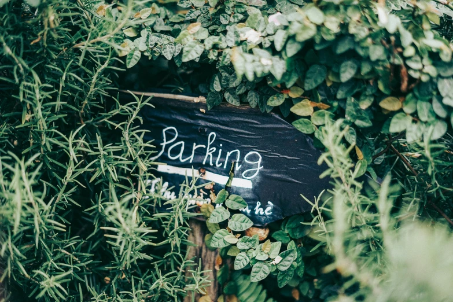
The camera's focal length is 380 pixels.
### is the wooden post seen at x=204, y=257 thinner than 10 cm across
Yes.

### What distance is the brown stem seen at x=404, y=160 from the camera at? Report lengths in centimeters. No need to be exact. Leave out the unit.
63

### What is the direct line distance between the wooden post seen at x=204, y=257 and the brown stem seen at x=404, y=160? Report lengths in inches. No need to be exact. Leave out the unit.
15

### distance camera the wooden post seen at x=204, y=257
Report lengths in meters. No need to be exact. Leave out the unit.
0.67

